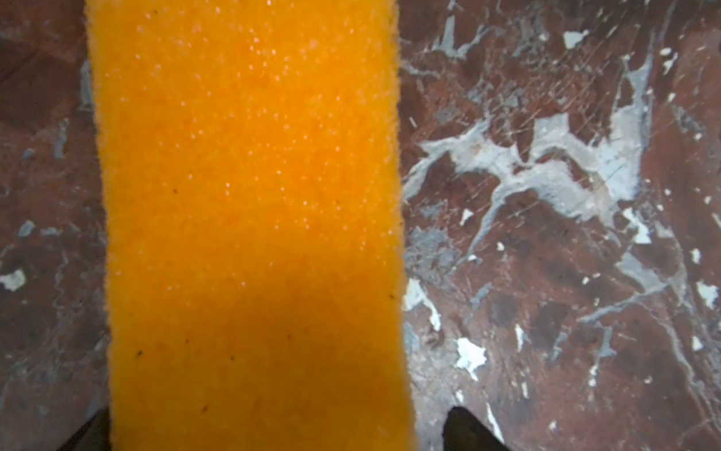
Operator: How far is the orange-faced sponge at pixel 252,236 from me, looking through this camera in centimeters?
Robot: 8.4cm
Operator: What's nearer the camera in this picture, pixel 266,330 or the red marble floor at pixel 627,166?
Robot: pixel 266,330
Operator: Tell me how far into the scene pixel 435,309 sits, measured from the camera. [centimeters]
Robot: 12.0cm
Operator: What's the distance from my viewpoint to pixel 716,271 in centimeters?
Robot: 15.0cm
Operator: Compute the depth of pixel 287,206 in camera coordinates. [centimeters]
Robot: 8.7cm
Operator: Which one is more distant from the lens: pixel 240,97 or pixel 694,76?
Robot: pixel 694,76
Operator: Is pixel 57,348 at less than 4.5cm from the camera?
Robot: no
